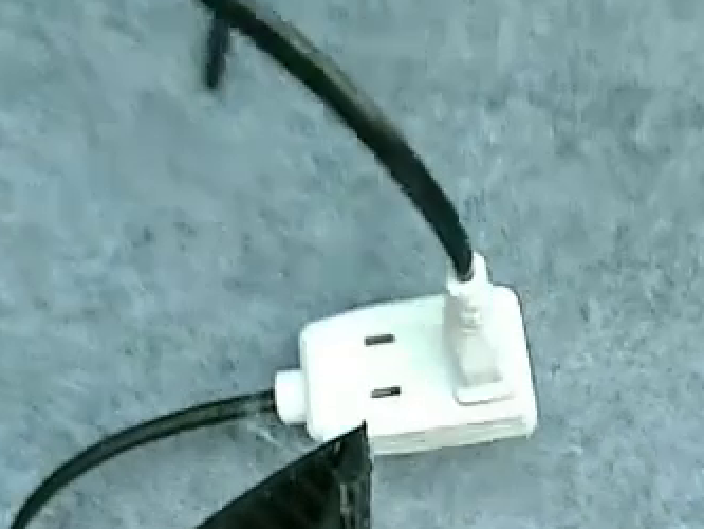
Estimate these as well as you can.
Q: Give the depth of the white rectangular plastic outlet socket at (415, 377) relative to the camera.
A: Approx. 20.2 cm.
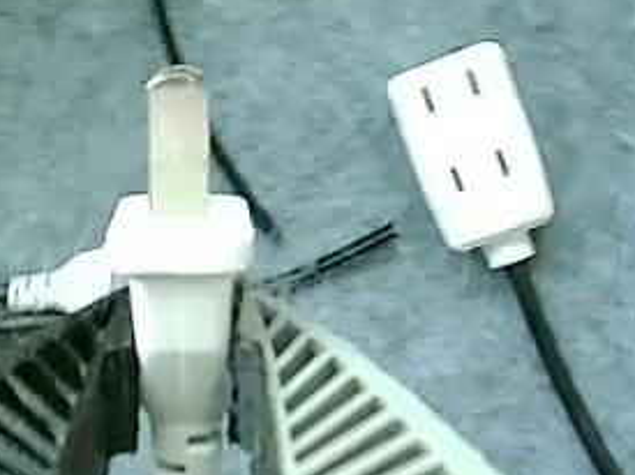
Q: Give the depth of the outlet socket at (469, 148) relative to the camera.
A: Approx. 26.8 cm.
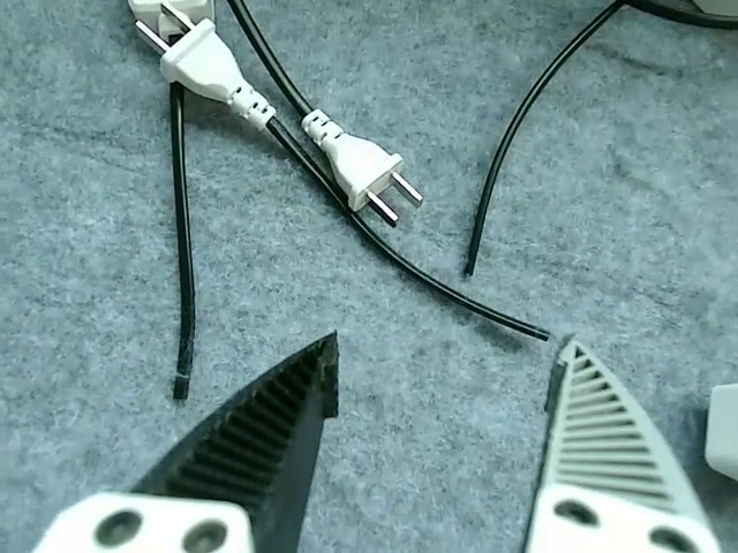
Q: Give the depth of the grey carpet at (624, 230) relative to the camera.
A: Approx. 20.1 cm.
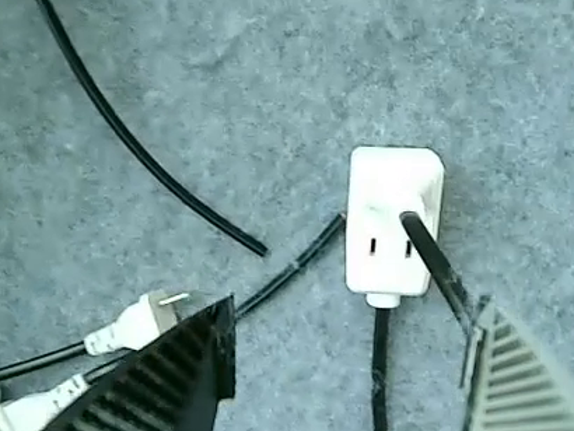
Q: Give the depth of the loose two-prong plug at (153, 311) relative to the camera.
A: Approx. 23.8 cm.
